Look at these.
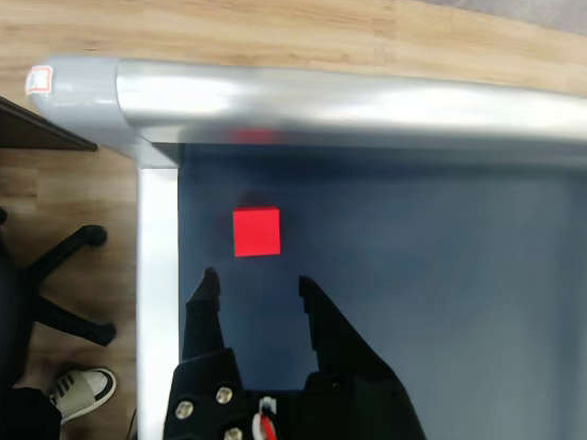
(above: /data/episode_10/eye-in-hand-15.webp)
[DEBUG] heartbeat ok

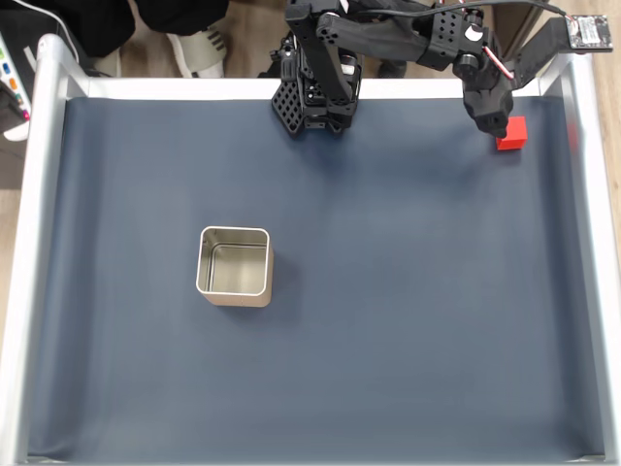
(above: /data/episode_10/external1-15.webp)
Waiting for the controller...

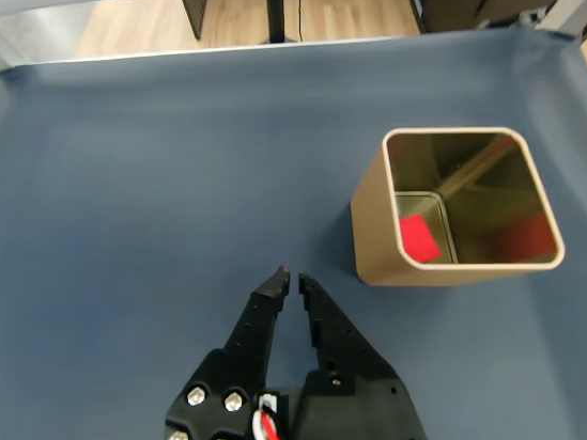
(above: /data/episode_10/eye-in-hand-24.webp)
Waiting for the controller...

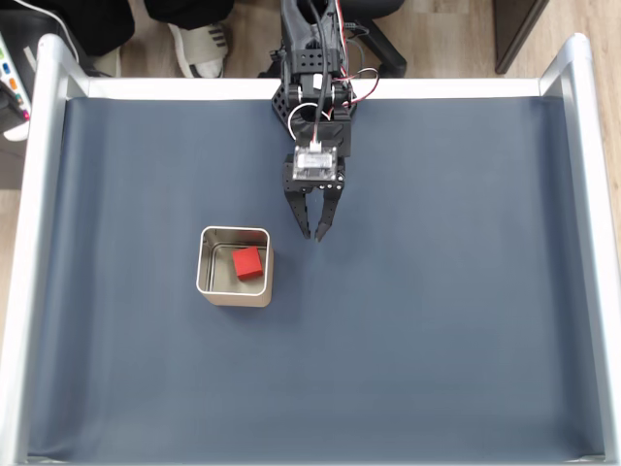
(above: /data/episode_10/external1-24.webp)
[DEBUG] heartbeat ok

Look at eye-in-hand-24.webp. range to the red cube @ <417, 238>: 21cm
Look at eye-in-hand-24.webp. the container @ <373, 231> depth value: 19cm
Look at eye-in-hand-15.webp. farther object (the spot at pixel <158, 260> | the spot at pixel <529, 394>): the spot at pixel <529, 394>
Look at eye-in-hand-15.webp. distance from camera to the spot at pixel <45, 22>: 69cm
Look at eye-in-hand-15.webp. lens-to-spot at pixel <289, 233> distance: 20cm
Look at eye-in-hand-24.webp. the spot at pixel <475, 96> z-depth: 29cm
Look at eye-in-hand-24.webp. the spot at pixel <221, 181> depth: 26cm
